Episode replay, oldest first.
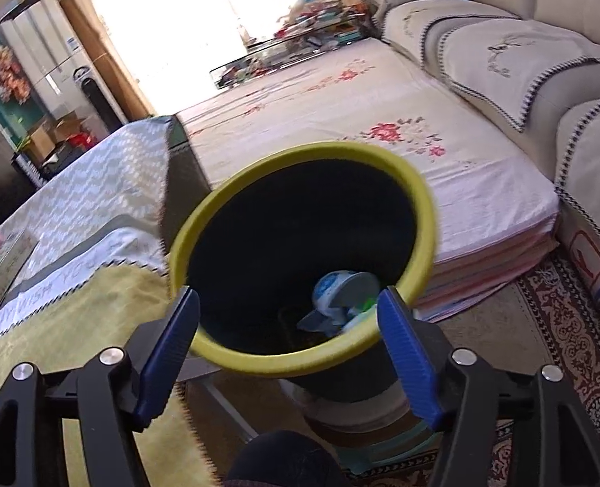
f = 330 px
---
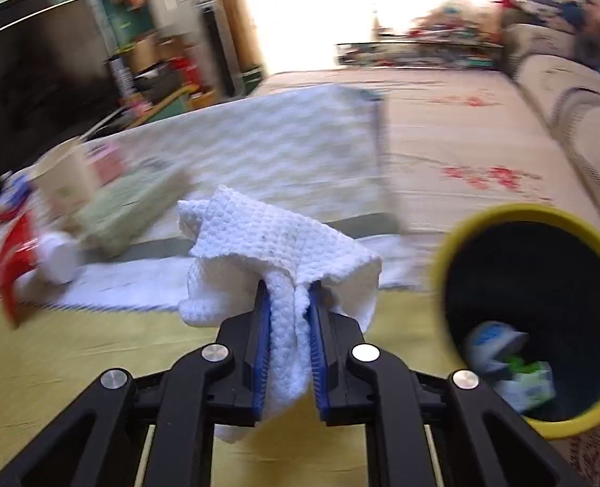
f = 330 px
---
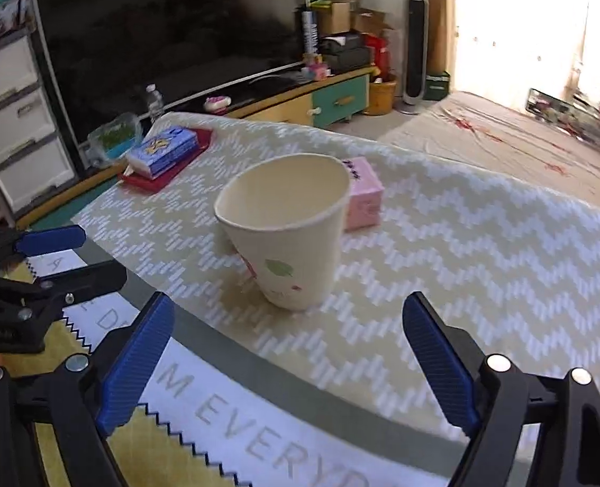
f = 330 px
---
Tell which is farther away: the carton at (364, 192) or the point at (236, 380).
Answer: The carton at (364, 192).
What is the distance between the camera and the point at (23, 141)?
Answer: About 809 millimetres.
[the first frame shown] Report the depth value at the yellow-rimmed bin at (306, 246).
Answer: About 398 millimetres.
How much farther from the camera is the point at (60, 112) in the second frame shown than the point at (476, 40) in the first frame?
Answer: 526 millimetres.
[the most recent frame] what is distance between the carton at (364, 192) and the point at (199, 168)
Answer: About 209 millimetres.
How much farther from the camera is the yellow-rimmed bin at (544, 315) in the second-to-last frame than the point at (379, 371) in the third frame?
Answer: 126 millimetres.
